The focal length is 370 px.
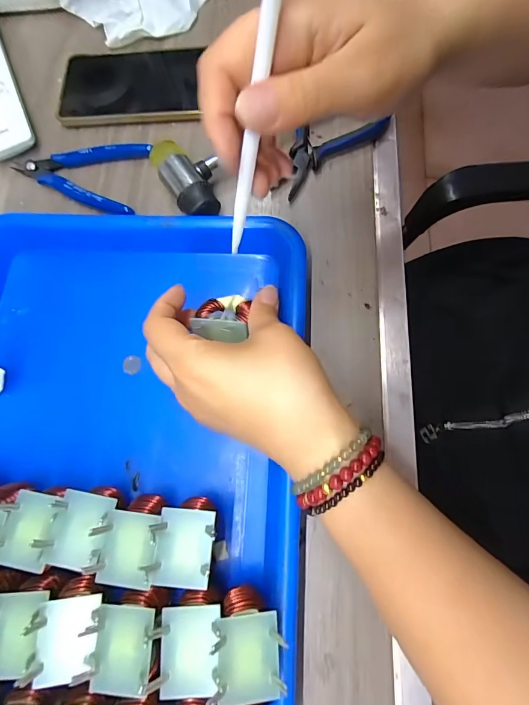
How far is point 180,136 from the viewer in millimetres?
314

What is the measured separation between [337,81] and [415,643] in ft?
0.757

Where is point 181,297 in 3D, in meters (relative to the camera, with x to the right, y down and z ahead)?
(-0.050, -0.035, 0.223)

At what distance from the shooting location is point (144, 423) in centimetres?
26.6

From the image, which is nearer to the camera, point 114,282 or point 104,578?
point 104,578

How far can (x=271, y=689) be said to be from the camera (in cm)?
18.9

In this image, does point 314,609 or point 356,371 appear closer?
point 314,609

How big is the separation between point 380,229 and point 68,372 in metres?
0.265

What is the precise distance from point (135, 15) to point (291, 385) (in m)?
0.389

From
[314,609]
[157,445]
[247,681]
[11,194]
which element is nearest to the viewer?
[247,681]

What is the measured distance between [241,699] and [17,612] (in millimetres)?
122

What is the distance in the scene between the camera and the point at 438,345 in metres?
0.362

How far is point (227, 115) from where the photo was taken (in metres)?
0.143

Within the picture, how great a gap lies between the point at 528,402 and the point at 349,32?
0.790ft

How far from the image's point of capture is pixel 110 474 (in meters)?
0.252

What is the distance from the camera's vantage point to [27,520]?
0.213 metres

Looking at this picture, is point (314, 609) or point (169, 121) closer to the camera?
point (314, 609)

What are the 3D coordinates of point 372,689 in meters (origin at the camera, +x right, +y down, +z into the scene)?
(0.060, 0.184, 0.220)

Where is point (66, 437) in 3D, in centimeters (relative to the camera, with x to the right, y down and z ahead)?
(-13.5, 5.6, 26.1)

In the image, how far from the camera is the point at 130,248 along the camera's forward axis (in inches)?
10.98

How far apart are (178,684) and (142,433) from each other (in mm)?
133

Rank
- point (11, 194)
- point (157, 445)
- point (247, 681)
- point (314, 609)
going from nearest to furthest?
point (247, 681)
point (314, 609)
point (157, 445)
point (11, 194)

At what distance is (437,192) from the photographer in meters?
0.375
